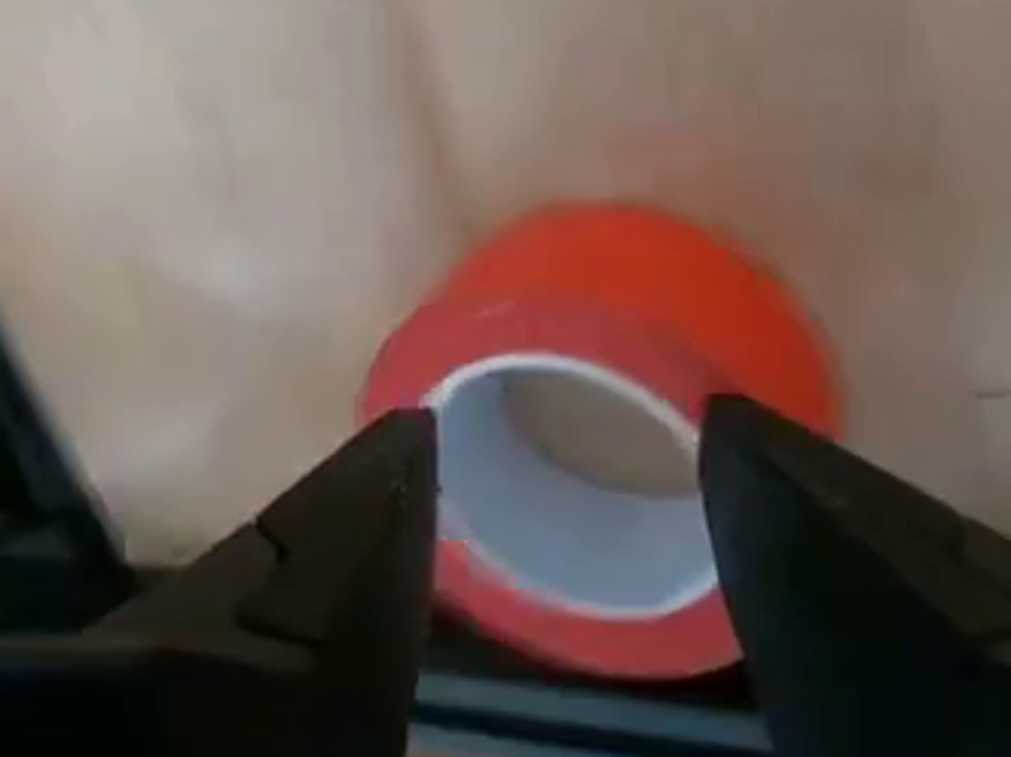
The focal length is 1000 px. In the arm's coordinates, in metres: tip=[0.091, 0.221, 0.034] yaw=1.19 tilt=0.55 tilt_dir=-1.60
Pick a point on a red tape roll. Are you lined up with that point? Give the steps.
Red tape roll: at (606, 444)
Going straight down, the gripper lands at: (592, 401)
Error right in the picture ~ -0.007 m
Error up in the picture ~ -0.026 m
Picture right, in the arm's axes = (cos(yaw), sin(yaw)) = (cos(1.19), sin(1.19)) = (0.372, 0.928)
Picture up, in the arm's axes = (-sin(yaw), cos(yaw)) = (-0.928, 0.372)
Move = error right * picture right + error up * picture up = -0.007 * (0.372, 0.928) + (-0.026) * (-0.928, 0.372) = (0.022, -0.016) m
New position = tip + move = (0.091, 0.221) + (0.022, -0.016) = (0.113, 0.205) m
Distance to move = sqrt(0.022**2 + (-0.016)**2) = 0.027 m
Lined up (within 0.02 m)? 0.027 >= 0.02, so no
